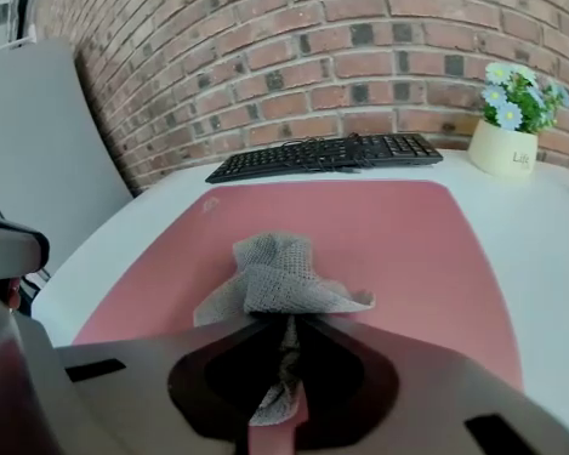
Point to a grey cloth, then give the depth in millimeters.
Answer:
(277, 277), 106 millimeters

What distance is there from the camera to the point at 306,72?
300 millimetres

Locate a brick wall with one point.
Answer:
(328, 12)

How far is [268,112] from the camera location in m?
0.38

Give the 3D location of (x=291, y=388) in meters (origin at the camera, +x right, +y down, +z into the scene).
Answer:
(0.004, 0.108, 0.101)

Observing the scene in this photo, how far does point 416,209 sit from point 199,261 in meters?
0.25

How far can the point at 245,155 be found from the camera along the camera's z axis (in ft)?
1.32

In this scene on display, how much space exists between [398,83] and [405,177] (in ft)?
0.70

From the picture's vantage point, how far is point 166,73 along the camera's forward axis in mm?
365

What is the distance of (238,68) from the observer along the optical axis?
32.7 centimetres

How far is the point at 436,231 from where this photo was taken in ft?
0.48

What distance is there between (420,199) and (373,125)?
0.24 meters

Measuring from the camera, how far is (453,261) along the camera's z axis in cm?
11.8

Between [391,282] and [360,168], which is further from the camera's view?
[360,168]

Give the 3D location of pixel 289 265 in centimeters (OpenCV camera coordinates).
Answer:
(0.3, 2.3, 11.0)

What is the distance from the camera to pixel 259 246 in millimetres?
131

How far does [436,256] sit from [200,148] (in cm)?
60.4

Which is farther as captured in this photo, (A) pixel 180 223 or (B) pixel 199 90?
(B) pixel 199 90

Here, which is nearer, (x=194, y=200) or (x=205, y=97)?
(x=194, y=200)
